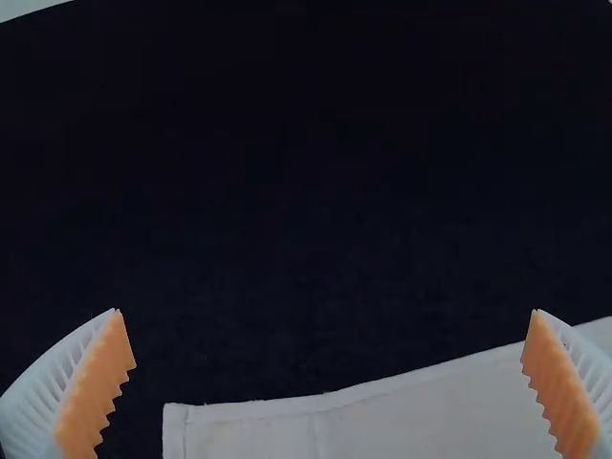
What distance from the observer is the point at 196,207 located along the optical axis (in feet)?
1.101

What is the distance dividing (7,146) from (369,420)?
1.134ft

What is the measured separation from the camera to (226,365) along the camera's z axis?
0.282 meters

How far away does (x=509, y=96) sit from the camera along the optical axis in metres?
0.434

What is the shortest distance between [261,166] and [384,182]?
0.086 m

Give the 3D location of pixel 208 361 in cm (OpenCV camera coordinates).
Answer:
(-7.0, 6.9, 28.2)

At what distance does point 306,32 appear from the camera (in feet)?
1.469

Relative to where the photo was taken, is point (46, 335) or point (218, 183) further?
point (218, 183)

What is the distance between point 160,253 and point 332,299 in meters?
0.111

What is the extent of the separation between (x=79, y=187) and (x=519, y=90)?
15.01 inches

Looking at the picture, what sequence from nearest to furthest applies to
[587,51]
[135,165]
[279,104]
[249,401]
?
[249,401], [135,165], [279,104], [587,51]

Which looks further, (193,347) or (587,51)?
(587,51)

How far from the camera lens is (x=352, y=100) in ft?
1.325

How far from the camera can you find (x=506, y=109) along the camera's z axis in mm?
423

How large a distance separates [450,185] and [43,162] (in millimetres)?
308

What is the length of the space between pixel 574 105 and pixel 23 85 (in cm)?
52.3

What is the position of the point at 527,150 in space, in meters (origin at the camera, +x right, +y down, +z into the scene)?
(0.158, -0.072, 0.399)

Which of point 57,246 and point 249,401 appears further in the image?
point 57,246

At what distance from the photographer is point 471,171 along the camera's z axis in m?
0.379

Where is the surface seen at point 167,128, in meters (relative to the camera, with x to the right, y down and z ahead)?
(-0.124, -0.082, 0.369)

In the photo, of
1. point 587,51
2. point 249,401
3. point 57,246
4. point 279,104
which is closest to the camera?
point 249,401

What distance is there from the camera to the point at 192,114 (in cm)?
38.0

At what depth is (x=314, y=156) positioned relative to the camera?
14.51 inches
